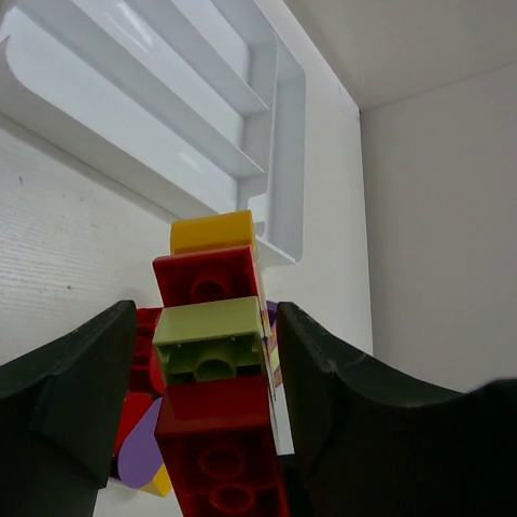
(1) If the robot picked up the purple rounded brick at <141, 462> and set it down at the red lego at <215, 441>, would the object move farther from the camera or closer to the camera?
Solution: Closer.
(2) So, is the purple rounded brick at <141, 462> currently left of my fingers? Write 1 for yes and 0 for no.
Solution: 1
